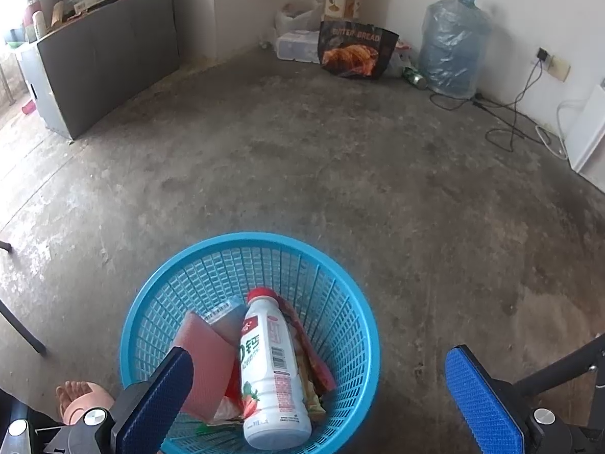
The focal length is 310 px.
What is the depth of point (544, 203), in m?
0.741
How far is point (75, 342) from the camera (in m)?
0.428
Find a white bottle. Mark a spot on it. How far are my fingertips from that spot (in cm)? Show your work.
Where the fingertips would meet: at (324, 353), depth ≈ 12.9 cm
White bottle: at (276, 421), depth ≈ 24.0 cm
Forward = object depth − fingertip depth = 24.0 − 12.9 = 11.1 cm
Right of the fingertips ≈ -3.9 cm
Down from the fingertips ≈ 9.3 cm
Straight-line distance = √(forward² + right² + down²) = √(11.1² + (-3.9)² + 9.3²) = 15.0 cm
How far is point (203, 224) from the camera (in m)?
0.583
